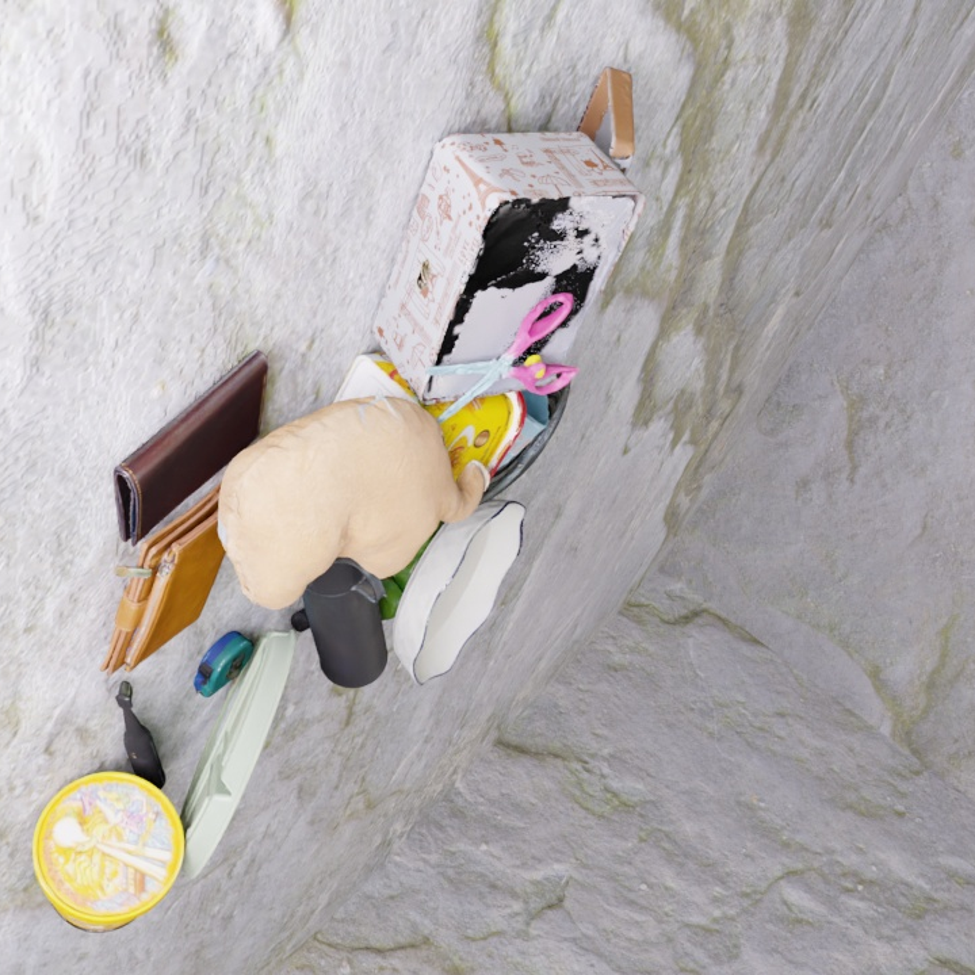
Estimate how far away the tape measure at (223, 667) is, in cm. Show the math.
Edge pixels: (245, 635), (196, 692)
Real size: about 6.6 cm
Apparent size = sqrt((245 - 196)^2 + (692 - 635)^2) = 75 px
Focal length: about 1240 px
Depth = focal length * real size / apparent size = 1240 * 6.6 / 75 = 109.1 cm
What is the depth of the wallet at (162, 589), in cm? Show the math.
Edge pixels: (217, 483), (107, 673)
Real size: about 15.2 cm
Apparent size = sqrt((217 - 107)^2 + (673 - 483)^2) = 220 px
Depth = focal length * real size / apparent size = 1240 * 15.2 / 220 = 85.7 cm
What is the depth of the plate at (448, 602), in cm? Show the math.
Edge pixels: (501, 500), (416, 682)
Real size: about 20.2 cm
Apparent size = sqrt((501 - 416)^2 + (682 - 500)^2) = 201 px
Depth = focal length * real size / apparent size = 1240 * 20.2 / 201 = 124.6 cm
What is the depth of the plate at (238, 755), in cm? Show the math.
Edge pixels: (284, 631), (183, 875)
Real size: about 23.1 cm
Apparent size = sqrt((284 - 183)^2 + (875 - 631)^2) = 264 px
Depth = focal length * real size / apparent size = 1240 * 23.1 / 264 = 108.5 cm
